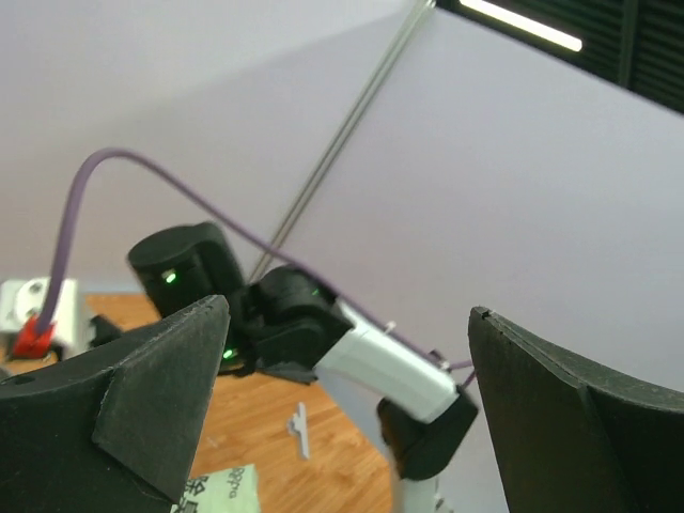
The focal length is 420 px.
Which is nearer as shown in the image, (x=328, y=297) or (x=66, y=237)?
(x=66, y=237)

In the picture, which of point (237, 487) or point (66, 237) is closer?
point (66, 237)

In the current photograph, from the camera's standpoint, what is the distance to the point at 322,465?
0.833 metres

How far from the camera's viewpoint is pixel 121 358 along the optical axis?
8.9 cm

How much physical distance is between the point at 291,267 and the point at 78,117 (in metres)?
0.527

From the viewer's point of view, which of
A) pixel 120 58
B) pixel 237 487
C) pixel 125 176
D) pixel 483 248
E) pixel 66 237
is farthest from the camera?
pixel 483 248

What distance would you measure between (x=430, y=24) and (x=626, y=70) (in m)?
2.652

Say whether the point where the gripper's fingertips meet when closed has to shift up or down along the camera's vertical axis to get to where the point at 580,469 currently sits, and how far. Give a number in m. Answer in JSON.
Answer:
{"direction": "down", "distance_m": 0.021}

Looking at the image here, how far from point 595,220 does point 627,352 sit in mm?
258

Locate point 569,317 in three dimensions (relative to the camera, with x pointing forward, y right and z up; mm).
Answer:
(836, 445, -116)

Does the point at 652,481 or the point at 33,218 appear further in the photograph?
the point at 33,218

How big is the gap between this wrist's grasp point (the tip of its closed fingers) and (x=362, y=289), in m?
0.939

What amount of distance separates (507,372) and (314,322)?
0.241 metres

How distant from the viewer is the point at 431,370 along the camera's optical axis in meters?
0.449

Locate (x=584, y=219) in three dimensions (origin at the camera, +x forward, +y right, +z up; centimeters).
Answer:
(83.1, 47.2, 8.2)

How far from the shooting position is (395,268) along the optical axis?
104.0cm

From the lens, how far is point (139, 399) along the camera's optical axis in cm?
9.0

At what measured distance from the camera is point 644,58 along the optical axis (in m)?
2.769

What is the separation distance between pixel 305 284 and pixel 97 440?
0.291m

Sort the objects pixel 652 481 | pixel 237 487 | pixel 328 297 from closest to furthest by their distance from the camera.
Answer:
pixel 652 481
pixel 328 297
pixel 237 487

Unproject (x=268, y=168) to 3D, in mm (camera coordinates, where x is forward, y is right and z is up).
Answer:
(1031, -197, 227)

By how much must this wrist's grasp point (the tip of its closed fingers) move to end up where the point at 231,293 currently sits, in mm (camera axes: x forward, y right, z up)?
(177, -91, -7)

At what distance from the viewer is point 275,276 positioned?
0.373 meters

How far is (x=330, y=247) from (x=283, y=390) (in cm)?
39.4

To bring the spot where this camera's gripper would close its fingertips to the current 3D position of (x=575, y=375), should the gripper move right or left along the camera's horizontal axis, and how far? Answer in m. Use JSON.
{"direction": "right", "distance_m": 0.048}

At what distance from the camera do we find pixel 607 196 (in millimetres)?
812

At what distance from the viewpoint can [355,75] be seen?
3.405 feet
